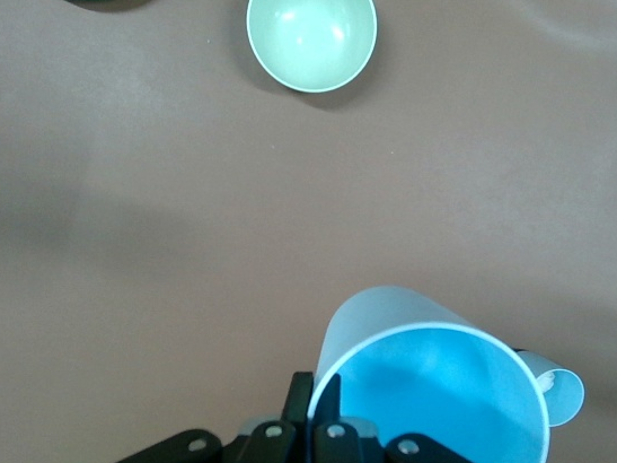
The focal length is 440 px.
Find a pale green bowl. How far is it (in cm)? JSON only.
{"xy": [310, 20], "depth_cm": 49.0}
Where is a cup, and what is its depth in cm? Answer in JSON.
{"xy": [421, 370], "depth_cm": 21.5}
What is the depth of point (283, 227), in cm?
53.9
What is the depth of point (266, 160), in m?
0.52
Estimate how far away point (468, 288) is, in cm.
58.1
